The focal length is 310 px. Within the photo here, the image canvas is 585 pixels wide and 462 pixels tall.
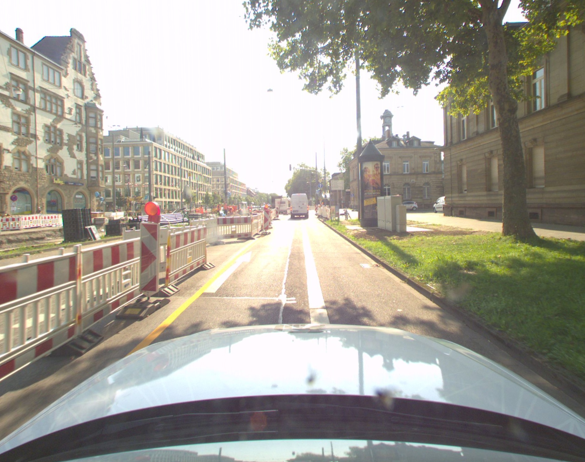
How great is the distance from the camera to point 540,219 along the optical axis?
600 inches

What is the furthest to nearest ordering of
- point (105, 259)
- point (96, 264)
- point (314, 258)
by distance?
point (314, 258) > point (105, 259) > point (96, 264)

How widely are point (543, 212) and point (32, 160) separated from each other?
1748 inches

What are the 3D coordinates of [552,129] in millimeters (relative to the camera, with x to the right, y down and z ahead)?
(12205, -4736, 14099)

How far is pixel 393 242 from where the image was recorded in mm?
10247

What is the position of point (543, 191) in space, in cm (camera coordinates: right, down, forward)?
(1230, -192, 1496)

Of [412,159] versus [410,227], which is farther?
[412,159]

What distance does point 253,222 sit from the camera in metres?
14.5

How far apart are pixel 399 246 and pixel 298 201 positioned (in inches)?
926

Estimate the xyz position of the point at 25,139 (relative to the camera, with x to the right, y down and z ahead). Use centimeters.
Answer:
(-2790, -951, 3207)

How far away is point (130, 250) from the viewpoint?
4.64m

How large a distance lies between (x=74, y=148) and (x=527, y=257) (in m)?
47.4

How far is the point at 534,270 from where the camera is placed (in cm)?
569

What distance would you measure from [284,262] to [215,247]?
384 centimetres

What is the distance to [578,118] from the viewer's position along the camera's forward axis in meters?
12.8

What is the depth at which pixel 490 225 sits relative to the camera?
47.5 feet

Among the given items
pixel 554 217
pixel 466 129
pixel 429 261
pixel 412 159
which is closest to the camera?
pixel 429 261

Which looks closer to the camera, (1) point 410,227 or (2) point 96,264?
(2) point 96,264

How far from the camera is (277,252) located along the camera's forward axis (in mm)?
10183

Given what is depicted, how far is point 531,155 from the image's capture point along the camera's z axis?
1576 centimetres

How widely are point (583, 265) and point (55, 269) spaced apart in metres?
7.95

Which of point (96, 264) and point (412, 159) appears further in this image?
point (412, 159)

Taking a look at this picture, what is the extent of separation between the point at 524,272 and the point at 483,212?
1674 cm
